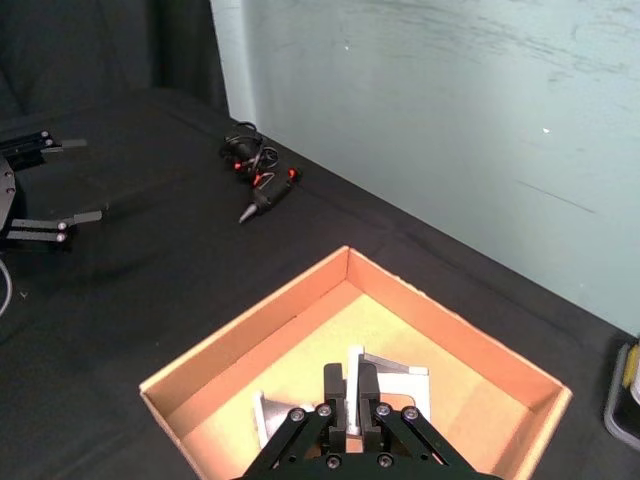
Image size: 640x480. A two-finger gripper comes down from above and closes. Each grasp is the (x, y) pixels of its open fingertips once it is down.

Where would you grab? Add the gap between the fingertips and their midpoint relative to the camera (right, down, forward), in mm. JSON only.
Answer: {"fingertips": [[241, 178], [290, 159]], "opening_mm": 76, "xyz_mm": [-65, -91, 494]}

